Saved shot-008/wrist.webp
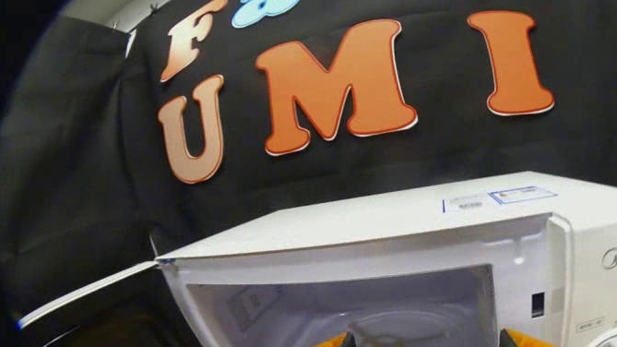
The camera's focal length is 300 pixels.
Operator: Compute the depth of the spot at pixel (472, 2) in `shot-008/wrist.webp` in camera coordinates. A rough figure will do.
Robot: About 49 cm.
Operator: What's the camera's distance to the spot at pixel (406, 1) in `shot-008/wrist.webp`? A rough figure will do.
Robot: About 55 cm.
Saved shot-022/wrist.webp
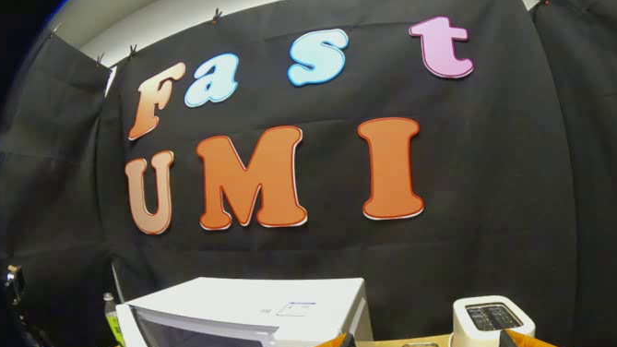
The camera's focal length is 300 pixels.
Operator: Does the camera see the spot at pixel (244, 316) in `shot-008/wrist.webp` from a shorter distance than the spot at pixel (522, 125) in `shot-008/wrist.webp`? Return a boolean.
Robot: True
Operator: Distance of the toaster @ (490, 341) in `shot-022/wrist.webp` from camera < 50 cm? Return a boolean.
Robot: True
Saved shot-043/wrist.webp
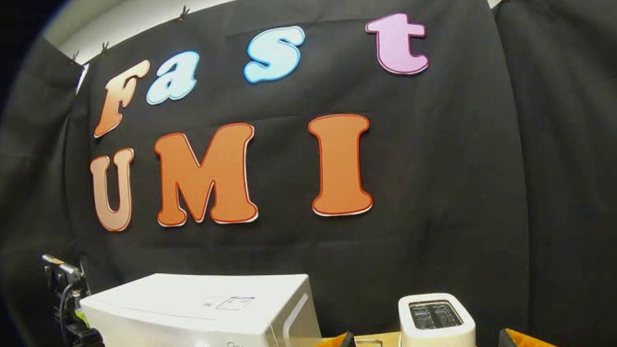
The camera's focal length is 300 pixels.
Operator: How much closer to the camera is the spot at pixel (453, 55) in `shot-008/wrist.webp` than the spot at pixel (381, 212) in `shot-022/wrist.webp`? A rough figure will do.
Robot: 19 cm.
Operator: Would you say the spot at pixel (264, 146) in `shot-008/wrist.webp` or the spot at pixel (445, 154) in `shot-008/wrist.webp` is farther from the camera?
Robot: The spot at pixel (264, 146) in `shot-008/wrist.webp`.
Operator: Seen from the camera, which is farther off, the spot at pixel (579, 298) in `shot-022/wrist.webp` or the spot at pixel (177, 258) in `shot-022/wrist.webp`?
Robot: The spot at pixel (177, 258) in `shot-022/wrist.webp`.
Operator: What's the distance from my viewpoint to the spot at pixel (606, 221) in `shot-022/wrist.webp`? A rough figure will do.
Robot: About 44 cm.
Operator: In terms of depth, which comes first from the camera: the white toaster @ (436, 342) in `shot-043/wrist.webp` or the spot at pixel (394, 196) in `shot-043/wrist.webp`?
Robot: The white toaster @ (436, 342) in `shot-043/wrist.webp`.
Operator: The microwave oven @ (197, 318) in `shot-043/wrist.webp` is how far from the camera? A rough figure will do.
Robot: About 32 cm.
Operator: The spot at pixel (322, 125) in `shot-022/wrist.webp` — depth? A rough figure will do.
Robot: About 79 cm.
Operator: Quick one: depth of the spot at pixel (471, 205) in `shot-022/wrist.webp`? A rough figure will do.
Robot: About 65 cm.
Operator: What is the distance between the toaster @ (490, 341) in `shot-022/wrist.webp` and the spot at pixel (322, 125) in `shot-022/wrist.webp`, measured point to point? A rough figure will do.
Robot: About 68 cm.
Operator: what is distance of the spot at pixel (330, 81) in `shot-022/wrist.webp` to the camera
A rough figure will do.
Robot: About 81 cm.
